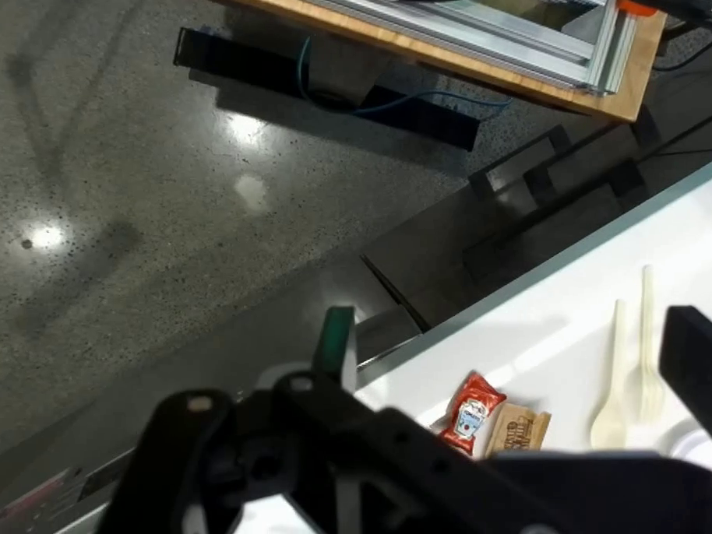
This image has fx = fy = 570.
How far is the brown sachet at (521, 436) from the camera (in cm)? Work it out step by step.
Real size ≈ 4.7 cm
Edges: (493, 428), (542, 442)
Size in the image = √((542 - 493)² + (442 - 428)²) = 51 px
Depth = focal length · real size / size in the image = 570 · 4.7 / 51 = 52.5 cm
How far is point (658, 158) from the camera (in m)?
0.659
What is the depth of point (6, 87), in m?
1.224
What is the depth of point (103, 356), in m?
1.333
